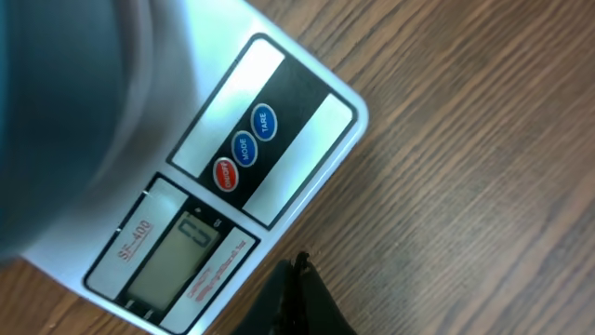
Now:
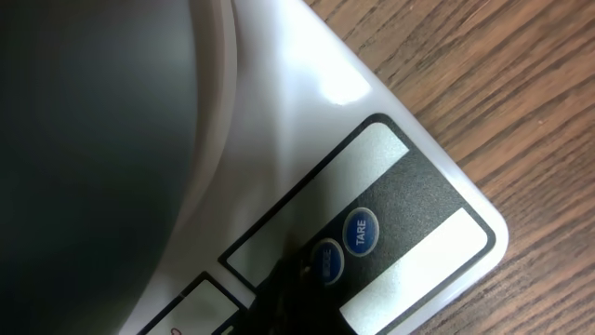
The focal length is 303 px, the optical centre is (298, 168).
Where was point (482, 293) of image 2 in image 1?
[367, 162]
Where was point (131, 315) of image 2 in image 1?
[108, 216]
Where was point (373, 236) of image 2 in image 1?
[273, 124]
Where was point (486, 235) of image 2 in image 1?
[351, 111]
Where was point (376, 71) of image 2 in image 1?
[264, 8]
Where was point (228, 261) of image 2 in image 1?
[173, 160]
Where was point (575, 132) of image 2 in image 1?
[407, 34]
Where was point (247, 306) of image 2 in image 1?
[194, 193]
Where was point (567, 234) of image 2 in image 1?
[415, 108]
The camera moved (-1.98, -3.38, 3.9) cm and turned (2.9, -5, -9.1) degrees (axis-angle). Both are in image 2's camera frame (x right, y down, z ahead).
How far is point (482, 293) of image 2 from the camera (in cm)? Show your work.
In image 1: (367, 162)
Lens distortion: small
With the camera's turn undone = (367, 162) rotated by (-2.9, 5, 9.1) degrees = (394, 191)
Parallax in y = 191 - 293 = -102 px
Pixels from centre = 191 - 168 = 23 px
Depth = (focal length * move down - pixels from centre * move ahead) / parallax = (303 * (-3.38) - 23 * 3.9) / (-102) = (-1024.14 - 89.7) / (-102) = -1113.84 / (-102) = 10.9 cm
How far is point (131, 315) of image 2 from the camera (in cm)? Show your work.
In image 1: (108, 216)
Lens distortion: small
With the camera's turn undone = (108, 216) rotated by (-2.9, 5, 9.1) degrees = (136, 202)
Parallax in y = 202 - 315 = -113 px
Pixels from centre = 202 - 168 = 34 px
Depth = (focal length * move down - pixels from centre * move ahead) / parallax = (303 * (-3.38) - 34 * 3.9) / (-113) = (-1024.14 - 132.6) / (-113) = -1156.74 / (-113) = 10.2 cm
